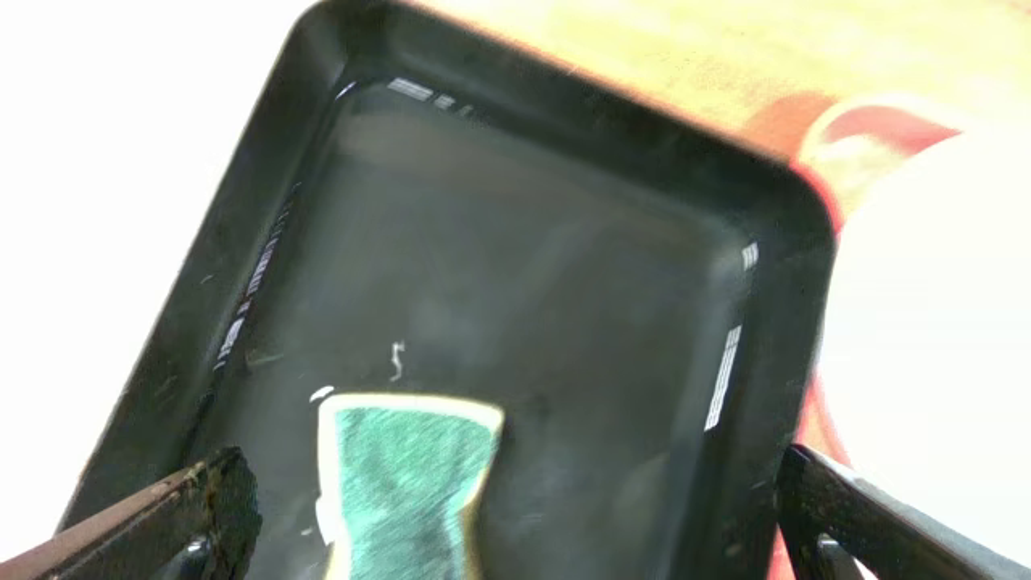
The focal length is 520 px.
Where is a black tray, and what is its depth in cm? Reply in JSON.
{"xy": [471, 211], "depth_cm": 19.3}
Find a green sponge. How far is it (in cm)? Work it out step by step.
Location: (406, 443)
Opposite edges: (321, 486), (480, 486)
Size in pixels = 480 - 321 = 159 px
Actual size: about 4.7 cm
Distance = focal length * actual size / size in pixels = 520 * 4.7 / 159 = 15.4 cm
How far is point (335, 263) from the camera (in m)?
0.18
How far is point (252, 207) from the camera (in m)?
0.16
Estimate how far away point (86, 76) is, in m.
0.18
